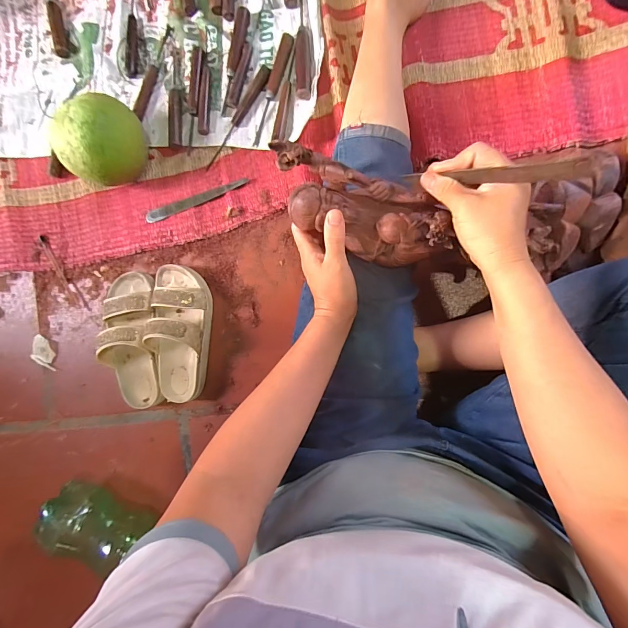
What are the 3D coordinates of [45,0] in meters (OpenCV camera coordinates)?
(-0.497, -0.581, 0.659)

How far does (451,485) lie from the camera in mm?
320

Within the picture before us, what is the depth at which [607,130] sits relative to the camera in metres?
0.52

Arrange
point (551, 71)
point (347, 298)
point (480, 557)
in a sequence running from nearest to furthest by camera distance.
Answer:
point (480, 557) < point (347, 298) < point (551, 71)

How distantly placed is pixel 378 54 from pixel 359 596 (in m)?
0.62

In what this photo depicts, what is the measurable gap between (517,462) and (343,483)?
188mm

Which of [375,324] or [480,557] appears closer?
[480,557]

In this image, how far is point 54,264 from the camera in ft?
2.17

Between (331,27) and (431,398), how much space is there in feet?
1.99

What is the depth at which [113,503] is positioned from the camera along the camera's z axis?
636mm

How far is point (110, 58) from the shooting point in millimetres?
631

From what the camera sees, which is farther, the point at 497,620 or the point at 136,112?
the point at 136,112

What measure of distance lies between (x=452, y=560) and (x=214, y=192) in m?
0.59

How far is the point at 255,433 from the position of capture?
332mm

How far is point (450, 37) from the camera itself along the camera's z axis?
21.92 inches

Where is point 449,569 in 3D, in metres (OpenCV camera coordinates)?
(0.086, 0.163, 0.226)

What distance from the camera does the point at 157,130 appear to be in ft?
2.09

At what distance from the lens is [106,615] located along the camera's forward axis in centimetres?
18.5

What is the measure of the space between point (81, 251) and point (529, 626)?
770 mm

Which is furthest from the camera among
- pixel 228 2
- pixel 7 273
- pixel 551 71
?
pixel 7 273

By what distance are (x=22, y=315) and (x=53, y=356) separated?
0.338 feet

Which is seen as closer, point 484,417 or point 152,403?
point 484,417

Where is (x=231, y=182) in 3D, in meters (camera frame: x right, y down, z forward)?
(-0.142, -0.224, 0.607)
